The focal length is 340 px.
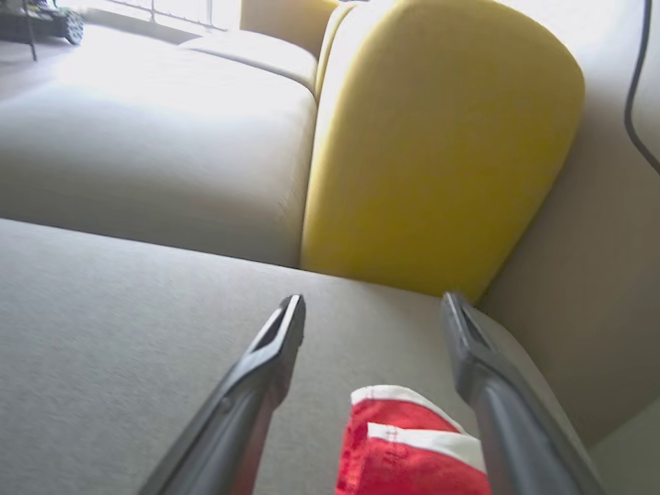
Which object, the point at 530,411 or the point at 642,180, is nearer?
the point at 530,411

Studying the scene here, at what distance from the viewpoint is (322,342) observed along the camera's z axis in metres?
0.320

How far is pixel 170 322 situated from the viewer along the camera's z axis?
29.7 cm

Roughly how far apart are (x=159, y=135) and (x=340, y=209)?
0.413m

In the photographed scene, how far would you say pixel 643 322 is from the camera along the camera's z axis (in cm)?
33.3

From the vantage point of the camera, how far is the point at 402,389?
25.1cm

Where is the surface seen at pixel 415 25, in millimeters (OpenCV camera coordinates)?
(87, -226, 333)

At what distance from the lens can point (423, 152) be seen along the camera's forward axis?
14.72 inches

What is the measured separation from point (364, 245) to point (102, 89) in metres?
0.721

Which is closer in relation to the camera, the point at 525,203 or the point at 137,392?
the point at 137,392

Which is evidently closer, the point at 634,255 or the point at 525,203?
the point at 634,255

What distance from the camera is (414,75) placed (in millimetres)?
342

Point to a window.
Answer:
(153, 7)

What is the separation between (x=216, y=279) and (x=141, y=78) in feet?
2.638

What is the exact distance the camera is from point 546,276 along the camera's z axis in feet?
1.341

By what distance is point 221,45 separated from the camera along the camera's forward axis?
4.920 feet

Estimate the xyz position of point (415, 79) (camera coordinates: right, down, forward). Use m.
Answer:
(0.089, -0.175, 0.344)

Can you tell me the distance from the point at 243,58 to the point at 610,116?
1386 millimetres

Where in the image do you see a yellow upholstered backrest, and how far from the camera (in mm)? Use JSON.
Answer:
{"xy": [435, 152], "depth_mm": 370}
